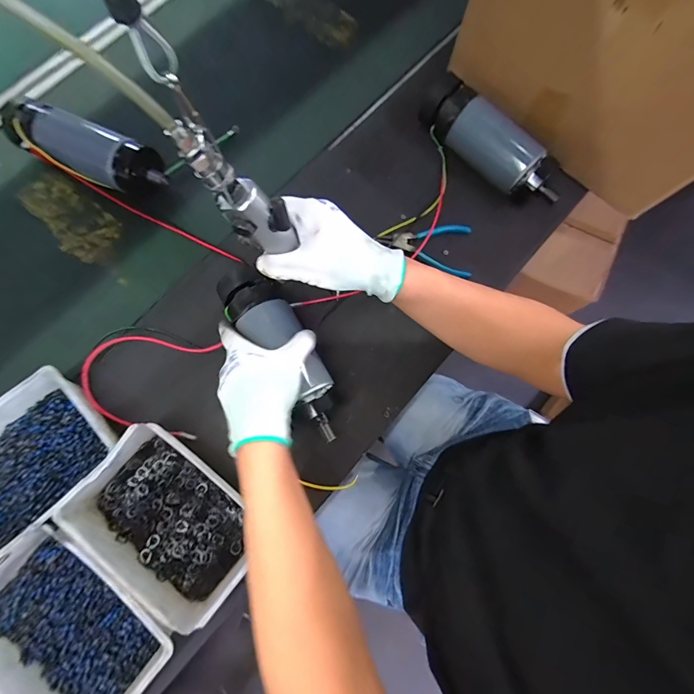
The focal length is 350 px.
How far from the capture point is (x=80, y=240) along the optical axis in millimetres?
515

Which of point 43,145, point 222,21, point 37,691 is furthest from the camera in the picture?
point 222,21

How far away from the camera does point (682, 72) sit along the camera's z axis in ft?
1.22

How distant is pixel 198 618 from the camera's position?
379mm

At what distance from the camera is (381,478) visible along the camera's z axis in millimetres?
595

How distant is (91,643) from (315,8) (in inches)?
39.28

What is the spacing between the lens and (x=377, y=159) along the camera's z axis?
21.60 inches

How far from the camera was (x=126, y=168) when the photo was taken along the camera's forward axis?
472 mm

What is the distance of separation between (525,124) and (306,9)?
44.6 cm

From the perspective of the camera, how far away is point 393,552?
0.52 metres

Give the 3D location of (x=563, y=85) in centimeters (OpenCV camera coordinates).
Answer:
(28.3, -34.1, 45.4)

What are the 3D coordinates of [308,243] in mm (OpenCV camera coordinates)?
(-38, -100, 336)

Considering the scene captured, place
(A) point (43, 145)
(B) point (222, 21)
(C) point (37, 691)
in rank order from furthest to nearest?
(B) point (222, 21) → (A) point (43, 145) → (C) point (37, 691)

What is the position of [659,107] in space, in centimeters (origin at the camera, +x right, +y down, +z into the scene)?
(38.3, -29.3, 42.5)

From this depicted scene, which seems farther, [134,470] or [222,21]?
[222,21]

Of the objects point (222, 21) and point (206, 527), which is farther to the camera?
point (222, 21)

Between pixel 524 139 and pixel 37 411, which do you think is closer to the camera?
pixel 37 411

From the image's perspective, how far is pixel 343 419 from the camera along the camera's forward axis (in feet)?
1.49

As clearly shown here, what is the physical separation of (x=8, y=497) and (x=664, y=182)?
1.04m

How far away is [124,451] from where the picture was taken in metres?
0.40

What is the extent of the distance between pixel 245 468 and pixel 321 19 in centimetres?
76.5

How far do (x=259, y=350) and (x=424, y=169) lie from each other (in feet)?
1.30

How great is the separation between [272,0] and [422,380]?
0.73m
